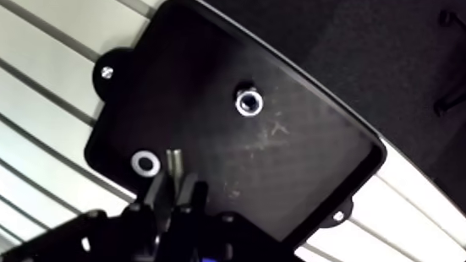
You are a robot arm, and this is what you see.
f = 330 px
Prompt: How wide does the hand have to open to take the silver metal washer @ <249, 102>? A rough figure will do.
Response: 2 centimeters

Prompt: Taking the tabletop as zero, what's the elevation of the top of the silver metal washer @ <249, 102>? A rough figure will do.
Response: 2 centimeters

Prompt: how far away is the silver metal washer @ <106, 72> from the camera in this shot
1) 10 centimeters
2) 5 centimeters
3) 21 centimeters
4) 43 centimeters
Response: 3

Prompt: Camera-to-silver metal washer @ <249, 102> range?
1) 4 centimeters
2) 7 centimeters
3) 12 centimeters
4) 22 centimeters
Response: 4

